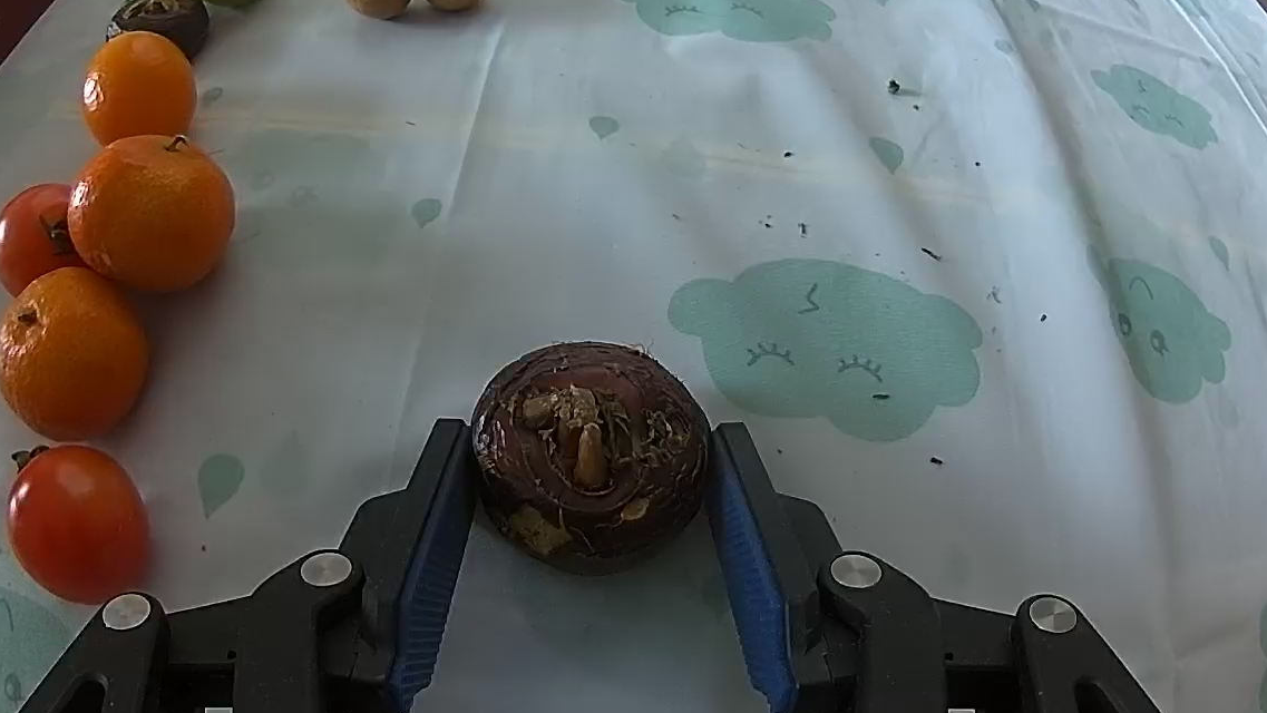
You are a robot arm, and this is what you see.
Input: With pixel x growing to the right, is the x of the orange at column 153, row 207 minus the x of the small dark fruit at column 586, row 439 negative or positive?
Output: negative
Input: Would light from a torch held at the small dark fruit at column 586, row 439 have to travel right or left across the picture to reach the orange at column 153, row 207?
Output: left
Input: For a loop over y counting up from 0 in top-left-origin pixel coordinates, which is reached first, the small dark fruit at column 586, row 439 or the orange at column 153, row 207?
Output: the orange
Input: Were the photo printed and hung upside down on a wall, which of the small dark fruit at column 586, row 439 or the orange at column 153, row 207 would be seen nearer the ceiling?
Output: the small dark fruit
